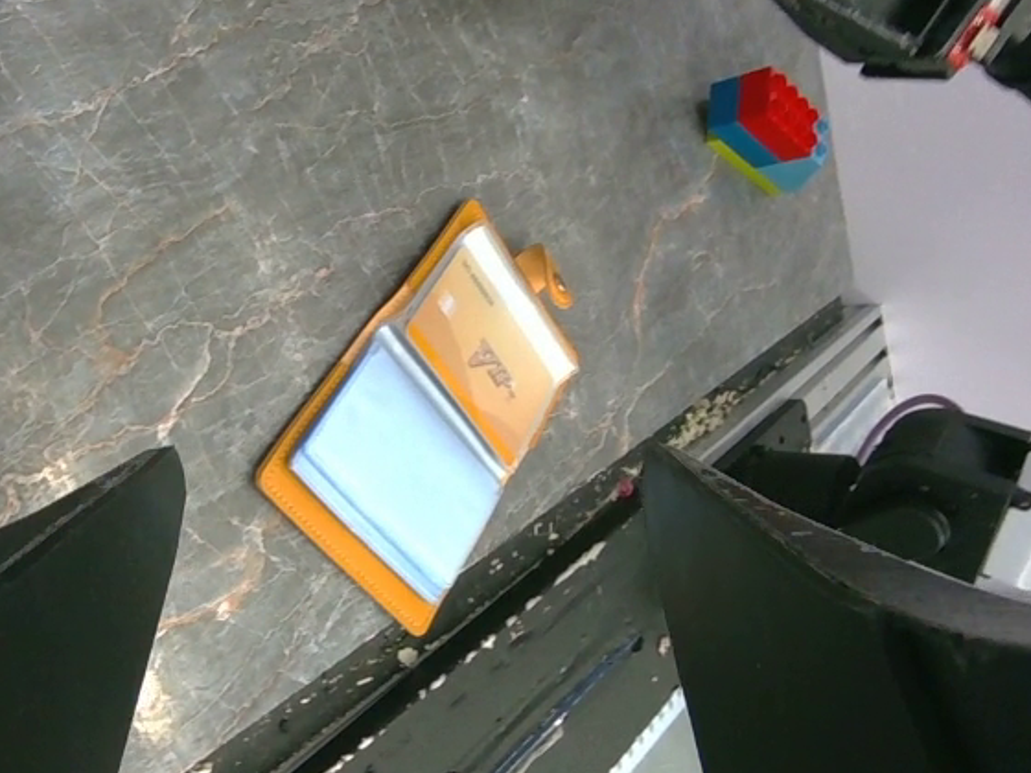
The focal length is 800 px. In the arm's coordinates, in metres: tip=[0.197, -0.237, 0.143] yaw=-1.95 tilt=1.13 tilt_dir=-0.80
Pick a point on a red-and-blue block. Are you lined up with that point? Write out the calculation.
Red-and-blue block: at (768, 131)
Going straight down, the gripper lands at: (128, 458)
Gap right in the picture ≈ 0.366 m
Gap up in the picture ≈ 0.191 m
Picture right, in the arm's axes = (cos(yaw), sin(yaw)) = (cos(-1.95), sin(-1.95)) = (-0.370, -0.929)
Picture up, in the arm's axes = (-sin(yaw), cos(yaw)) = (0.929, -0.370)
Move = gap right · picture right + gap up · picture up = 0.366 · (-0.370, -0.929) + 0.191 · (0.929, -0.370) = (0.042, -0.411) m
Goal = tip + move = (0.197, -0.237) + (0.042, -0.411) = (0.239, -0.648) m
Distance to move = √(0.042² + (-0.411)²) = 0.413 m
Lined up (within 0.02 m)? 0.413 ≥ 0.02, so no
